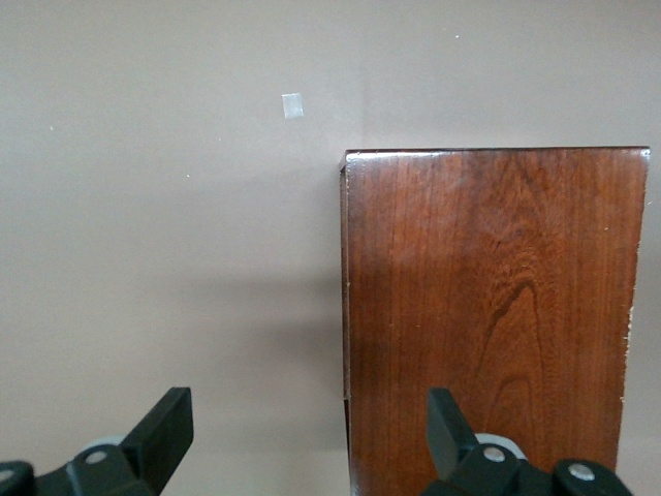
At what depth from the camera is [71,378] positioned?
57.5cm

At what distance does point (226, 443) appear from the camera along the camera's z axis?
0.596m

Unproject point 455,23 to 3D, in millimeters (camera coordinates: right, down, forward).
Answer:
(157, -295, 510)

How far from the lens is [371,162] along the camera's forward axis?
33.2 centimetres

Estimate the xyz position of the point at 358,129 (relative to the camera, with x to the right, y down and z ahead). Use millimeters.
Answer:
(33, -162, 529)

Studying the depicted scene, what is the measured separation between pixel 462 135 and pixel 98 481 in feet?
1.755

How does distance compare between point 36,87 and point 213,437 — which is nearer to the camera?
point 36,87

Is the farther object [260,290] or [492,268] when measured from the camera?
[260,290]

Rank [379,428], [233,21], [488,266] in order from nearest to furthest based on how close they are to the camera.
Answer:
1. [488,266]
2. [379,428]
3. [233,21]

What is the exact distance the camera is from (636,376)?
0.596 meters

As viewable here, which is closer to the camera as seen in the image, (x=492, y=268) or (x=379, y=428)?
(x=492, y=268)

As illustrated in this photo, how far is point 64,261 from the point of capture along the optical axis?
1.800 feet

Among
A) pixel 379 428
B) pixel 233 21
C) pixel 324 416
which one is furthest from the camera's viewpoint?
pixel 324 416

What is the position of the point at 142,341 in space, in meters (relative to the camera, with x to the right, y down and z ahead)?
(-0.274, 0.127, 0.568)

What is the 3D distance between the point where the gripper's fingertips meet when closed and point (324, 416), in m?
0.465

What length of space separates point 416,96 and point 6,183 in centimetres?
55.8

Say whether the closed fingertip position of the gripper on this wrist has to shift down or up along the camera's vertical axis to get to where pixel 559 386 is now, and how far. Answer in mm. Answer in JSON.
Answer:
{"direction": "down", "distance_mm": 62}

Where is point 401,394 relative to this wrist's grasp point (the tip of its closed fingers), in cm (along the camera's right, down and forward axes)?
(7.2, 6.7, 20.1)

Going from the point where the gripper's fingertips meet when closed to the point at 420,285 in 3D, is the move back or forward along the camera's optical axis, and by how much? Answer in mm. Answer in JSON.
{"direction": "forward", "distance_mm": 184}

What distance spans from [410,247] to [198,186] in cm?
32.5

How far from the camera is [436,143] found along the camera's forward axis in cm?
53.4

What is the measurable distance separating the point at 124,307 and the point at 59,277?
9.7 centimetres

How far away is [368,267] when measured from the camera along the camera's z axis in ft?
1.131

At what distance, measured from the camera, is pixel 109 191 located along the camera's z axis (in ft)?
1.756

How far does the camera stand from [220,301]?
0.562 m

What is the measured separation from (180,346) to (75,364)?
0.154 m

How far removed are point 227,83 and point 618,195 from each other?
1.487 ft
